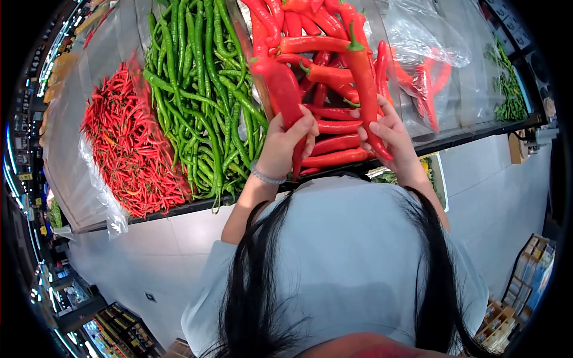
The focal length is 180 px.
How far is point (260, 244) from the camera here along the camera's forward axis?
203 millimetres

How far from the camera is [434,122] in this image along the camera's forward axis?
13.33 inches

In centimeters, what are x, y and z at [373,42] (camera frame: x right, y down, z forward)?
(20.3, -31.9, 29.7)

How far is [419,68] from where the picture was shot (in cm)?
27.5

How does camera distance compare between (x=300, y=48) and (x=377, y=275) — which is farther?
(x=300, y=48)

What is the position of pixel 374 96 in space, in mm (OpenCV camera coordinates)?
(123, -118, 216)

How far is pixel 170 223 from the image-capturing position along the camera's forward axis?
166.5cm

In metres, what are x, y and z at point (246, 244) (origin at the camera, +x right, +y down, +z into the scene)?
(-0.047, 0.076, 0.205)

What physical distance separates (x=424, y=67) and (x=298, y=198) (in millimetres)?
409

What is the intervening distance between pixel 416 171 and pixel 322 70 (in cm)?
24.8

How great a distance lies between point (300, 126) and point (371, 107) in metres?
0.110

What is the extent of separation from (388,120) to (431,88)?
0.220 meters

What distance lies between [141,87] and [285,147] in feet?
1.501

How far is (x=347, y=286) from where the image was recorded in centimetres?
14.3

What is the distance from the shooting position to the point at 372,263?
15.3 centimetres

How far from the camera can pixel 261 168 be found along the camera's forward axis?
26.9 cm

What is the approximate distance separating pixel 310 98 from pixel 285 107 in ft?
0.675

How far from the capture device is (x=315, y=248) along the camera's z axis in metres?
0.184

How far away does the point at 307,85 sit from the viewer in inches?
14.35
